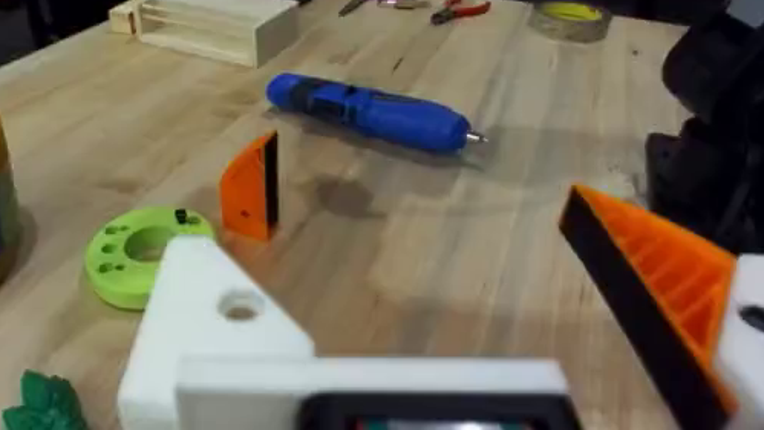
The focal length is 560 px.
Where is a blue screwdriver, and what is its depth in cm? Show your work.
Pixel: (408, 121)
Endpoints: (266, 91), (486, 138)
Apparent size = sqrt((486 - 266)**2 + (138 - 91)**2) = 225 px
Real size ~ 22.2 cm
Distance = focal length * real size / apparent size = 560 * 22.2 / 225 = 55.3 cm
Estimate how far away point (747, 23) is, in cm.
35.0
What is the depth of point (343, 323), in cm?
35.8
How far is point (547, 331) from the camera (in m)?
0.36
